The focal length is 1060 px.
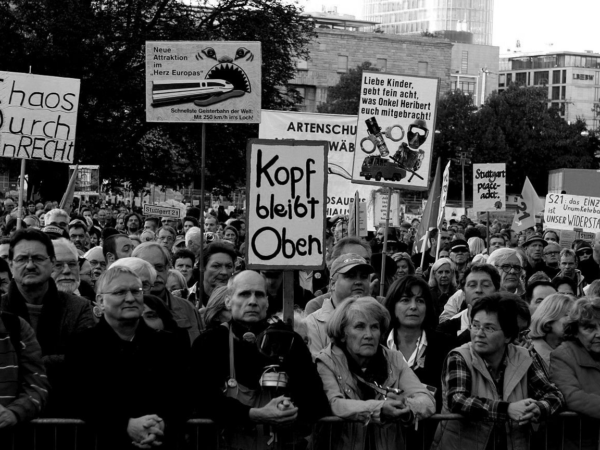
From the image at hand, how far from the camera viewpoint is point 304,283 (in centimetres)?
982

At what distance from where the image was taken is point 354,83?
7865cm

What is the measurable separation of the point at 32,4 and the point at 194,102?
80.3ft

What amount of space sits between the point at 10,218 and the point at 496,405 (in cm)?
1074

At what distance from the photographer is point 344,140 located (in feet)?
46.5

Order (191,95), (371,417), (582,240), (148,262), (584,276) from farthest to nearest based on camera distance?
(582,240) → (584,276) → (191,95) → (148,262) → (371,417)

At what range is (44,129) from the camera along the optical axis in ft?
38.3

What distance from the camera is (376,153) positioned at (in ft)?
32.9

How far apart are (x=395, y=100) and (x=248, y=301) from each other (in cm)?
517

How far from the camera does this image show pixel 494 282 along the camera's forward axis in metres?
7.47

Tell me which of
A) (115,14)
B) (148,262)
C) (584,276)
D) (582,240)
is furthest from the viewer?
(115,14)

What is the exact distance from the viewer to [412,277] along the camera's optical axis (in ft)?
20.8

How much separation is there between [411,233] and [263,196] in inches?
624

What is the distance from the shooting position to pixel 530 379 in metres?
5.63

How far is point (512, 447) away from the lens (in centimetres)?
562

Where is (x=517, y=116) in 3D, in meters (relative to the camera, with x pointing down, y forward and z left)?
(-7.77, 75.78, -15.62)

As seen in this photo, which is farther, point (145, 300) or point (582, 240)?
point (582, 240)

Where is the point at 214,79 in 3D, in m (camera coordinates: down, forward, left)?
(-1.25, 9.21, 0.74)

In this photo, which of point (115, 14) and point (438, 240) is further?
point (115, 14)

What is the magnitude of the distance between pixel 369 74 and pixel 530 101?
6796 cm

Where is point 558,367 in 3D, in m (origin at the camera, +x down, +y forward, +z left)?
(0.78, 5.74, -1.41)

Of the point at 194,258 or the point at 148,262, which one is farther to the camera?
the point at 194,258

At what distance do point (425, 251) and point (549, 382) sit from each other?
8740mm
